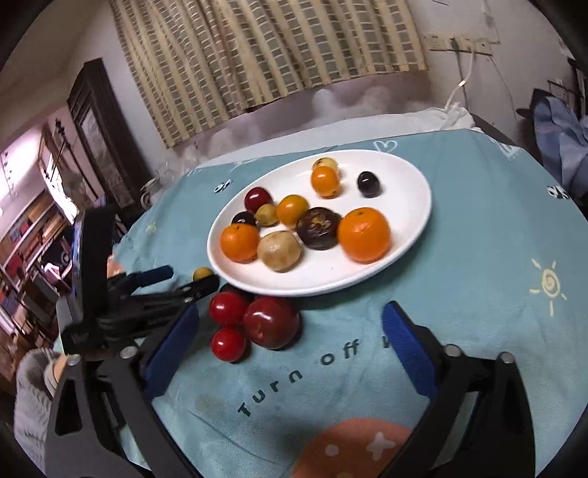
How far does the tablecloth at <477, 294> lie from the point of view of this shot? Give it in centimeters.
11.8cm

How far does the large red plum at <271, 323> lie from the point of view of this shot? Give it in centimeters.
14.8cm

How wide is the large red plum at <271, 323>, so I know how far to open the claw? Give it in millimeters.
42mm

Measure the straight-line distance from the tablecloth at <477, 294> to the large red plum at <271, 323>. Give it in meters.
0.153m

